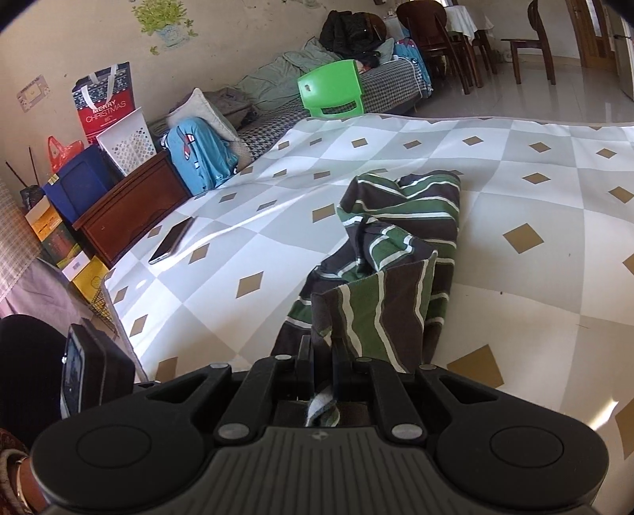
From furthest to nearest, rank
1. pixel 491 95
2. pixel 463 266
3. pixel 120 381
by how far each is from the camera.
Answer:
1. pixel 491 95
2. pixel 463 266
3. pixel 120 381

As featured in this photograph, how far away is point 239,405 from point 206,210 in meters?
0.753

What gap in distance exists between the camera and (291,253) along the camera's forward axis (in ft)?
1.565

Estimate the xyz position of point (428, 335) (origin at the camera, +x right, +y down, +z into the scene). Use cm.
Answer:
(9.9, 5.4, 25.3)

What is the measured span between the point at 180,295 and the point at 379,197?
1.241ft

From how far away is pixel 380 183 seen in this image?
1.389 feet

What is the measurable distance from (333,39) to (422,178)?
6.707ft

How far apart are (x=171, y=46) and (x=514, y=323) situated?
6.335 ft

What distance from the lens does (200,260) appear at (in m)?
0.543

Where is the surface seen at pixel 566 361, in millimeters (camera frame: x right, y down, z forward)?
(214, 74, 181)

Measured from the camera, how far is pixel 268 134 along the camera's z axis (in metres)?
1.046

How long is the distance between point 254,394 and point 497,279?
293 millimetres

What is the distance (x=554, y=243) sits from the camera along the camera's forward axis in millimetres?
270

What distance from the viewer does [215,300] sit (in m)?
0.455

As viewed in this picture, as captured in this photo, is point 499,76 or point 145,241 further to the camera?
point 499,76

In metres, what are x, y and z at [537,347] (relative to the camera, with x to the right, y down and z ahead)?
(0.195, 0.064, 0.205)

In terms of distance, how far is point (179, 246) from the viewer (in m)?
0.628

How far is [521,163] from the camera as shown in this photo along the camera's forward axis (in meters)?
0.456

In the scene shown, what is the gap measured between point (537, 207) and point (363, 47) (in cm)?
198.7

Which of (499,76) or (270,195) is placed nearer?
(270,195)

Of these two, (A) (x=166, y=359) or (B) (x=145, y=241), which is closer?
(A) (x=166, y=359)

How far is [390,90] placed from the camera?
4.759 ft

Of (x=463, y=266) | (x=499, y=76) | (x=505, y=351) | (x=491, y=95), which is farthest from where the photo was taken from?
(x=499, y=76)
